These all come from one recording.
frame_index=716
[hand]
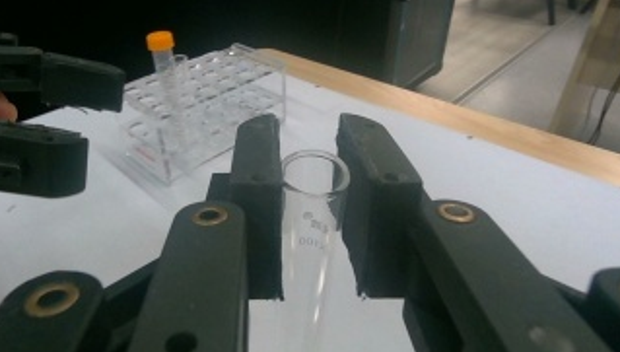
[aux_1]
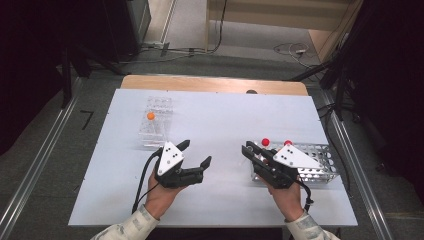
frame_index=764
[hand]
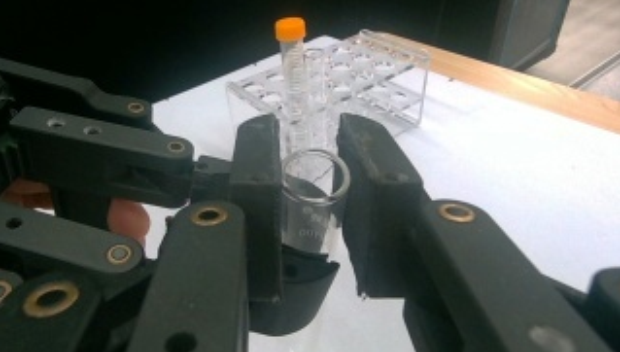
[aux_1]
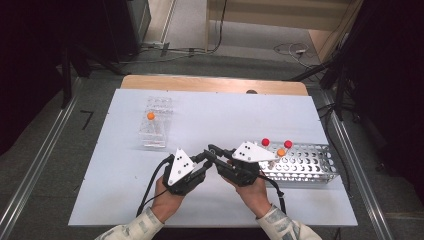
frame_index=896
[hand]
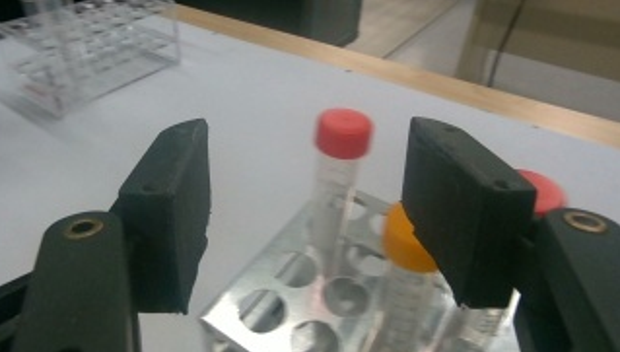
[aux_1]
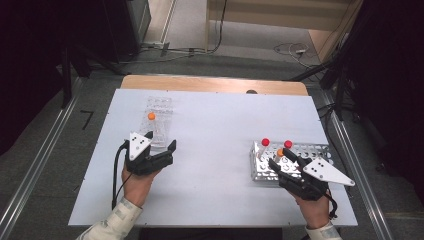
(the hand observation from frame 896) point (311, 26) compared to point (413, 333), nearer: point (413, 333)
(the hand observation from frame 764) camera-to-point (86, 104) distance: 12 centimeters
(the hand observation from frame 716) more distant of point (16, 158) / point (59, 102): point (59, 102)
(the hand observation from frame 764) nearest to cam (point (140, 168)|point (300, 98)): point (140, 168)
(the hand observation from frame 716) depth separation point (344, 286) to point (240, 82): 10 centimeters
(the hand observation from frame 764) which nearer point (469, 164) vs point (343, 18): point (469, 164)
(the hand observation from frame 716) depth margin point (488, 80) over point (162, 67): 187 centimeters
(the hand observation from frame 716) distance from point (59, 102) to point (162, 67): 16 centimeters
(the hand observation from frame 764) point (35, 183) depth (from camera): 13 centimeters
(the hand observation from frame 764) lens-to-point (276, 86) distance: 32 centimeters
